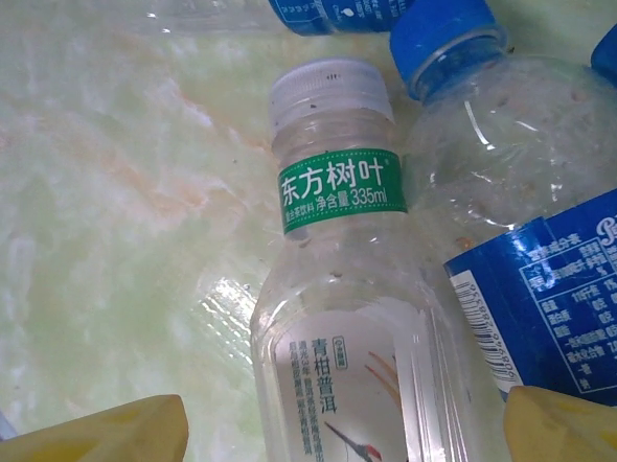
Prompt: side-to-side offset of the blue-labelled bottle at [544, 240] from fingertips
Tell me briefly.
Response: I'd say 4.3cm right.

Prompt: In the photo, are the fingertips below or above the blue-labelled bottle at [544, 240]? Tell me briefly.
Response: In the photo, the fingertips are below the blue-labelled bottle at [544, 240].

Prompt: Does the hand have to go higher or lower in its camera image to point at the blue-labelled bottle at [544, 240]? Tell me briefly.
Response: Up, as the camera sees it.

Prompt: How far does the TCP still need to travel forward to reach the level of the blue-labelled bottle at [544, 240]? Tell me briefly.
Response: About 1.1cm, forward only.

